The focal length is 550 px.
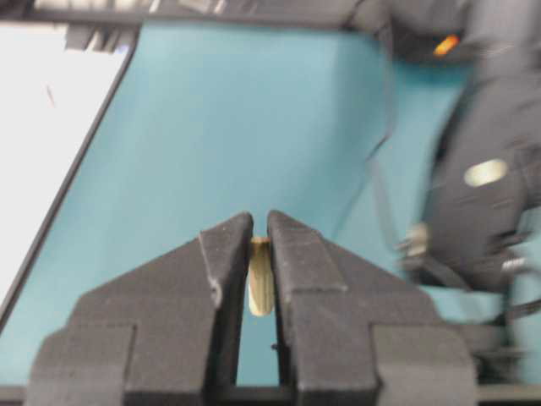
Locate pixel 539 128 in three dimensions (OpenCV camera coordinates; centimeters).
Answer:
(12.3, -3.7, 24.7)

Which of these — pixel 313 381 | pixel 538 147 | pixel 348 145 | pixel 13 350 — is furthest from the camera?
pixel 348 145

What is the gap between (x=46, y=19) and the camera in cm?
60.5

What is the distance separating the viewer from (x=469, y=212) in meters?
0.269

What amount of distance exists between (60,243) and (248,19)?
301mm

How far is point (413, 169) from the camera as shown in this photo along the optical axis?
18.05 inches

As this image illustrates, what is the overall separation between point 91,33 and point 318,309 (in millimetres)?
585

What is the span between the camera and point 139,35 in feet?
1.930

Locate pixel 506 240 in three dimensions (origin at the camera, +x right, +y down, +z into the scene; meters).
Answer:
(0.114, 0.014, 0.262)

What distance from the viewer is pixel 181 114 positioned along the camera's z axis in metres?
0.518

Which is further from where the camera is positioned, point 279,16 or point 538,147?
point 279,16

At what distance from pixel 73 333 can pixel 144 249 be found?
0.365 metres

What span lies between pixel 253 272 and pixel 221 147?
349 mm

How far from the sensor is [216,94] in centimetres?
52.9

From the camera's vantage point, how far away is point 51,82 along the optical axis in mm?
554

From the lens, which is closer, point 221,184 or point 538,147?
point 538,147

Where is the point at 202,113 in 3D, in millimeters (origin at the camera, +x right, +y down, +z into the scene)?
(-61, -91, 516)

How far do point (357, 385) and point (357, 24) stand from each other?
1.696ft

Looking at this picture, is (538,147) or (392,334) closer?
(392,334)

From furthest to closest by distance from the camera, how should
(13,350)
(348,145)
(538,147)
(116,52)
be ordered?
1. (116,52)
2. (348,145)
3. (13,350)
4. (538,147)

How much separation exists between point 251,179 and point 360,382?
394 millimetres

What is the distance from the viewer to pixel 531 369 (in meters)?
0.360

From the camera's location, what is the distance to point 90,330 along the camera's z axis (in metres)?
0.080
